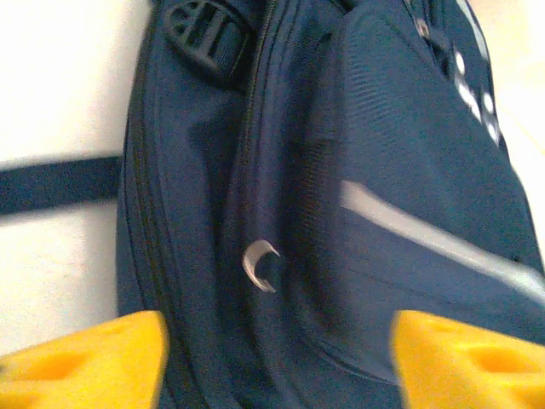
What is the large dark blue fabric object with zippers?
A backpack or bag
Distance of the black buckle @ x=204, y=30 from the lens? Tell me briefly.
Roughly 181 millimeters from the viewpoint.
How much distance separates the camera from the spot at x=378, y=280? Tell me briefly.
Roughly 149 millimeters from the viewpoint.
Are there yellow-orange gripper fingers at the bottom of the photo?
Yes, yellow-orange gripper fingers are visible at the bottom.
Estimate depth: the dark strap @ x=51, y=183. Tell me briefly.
Maybe 152 millimeters.
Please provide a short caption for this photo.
A robotic gripper approaching a navy bag
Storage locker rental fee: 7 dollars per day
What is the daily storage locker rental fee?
The storage locker rental fee is 7 dollars per day.
